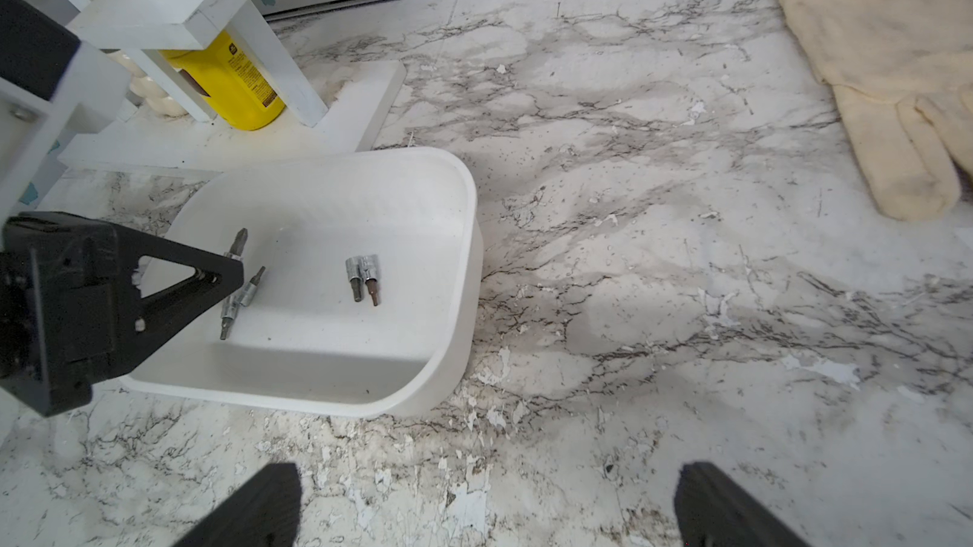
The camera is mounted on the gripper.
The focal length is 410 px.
1. From which side should air be blown at the yellow container located at (226, 75) to move it away from the photo's middle, right or left?
[1] left [2] right
[2] right
2. Which answer, right or left, is the mistaken side of the gripper where the cream glove located at (924, 32) sits in the camera view?
[1] right [2] left
[2] left
3. If this photo were flipped left to right, which half would the part of the yellow container located at (226, 75) appear in, left or right?
[1] left [2] right
[2] right
